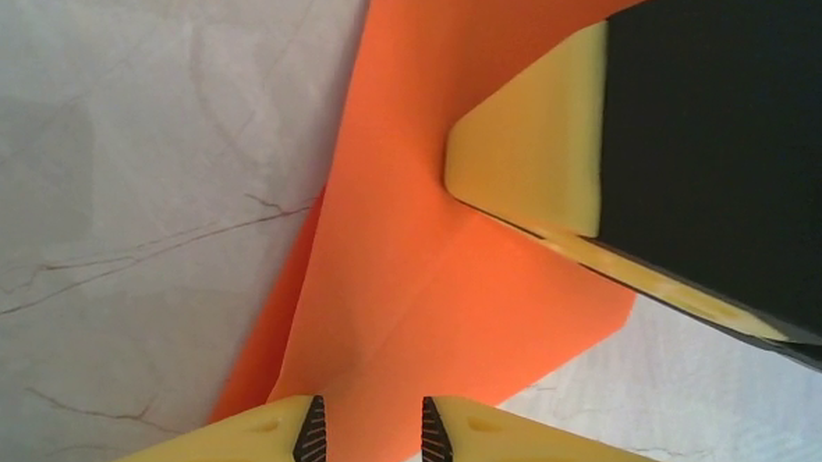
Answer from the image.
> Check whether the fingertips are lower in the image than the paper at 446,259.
yes
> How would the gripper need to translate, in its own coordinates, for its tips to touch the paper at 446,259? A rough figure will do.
2 cm to the right, then 1 cm up, then 3 cm forward
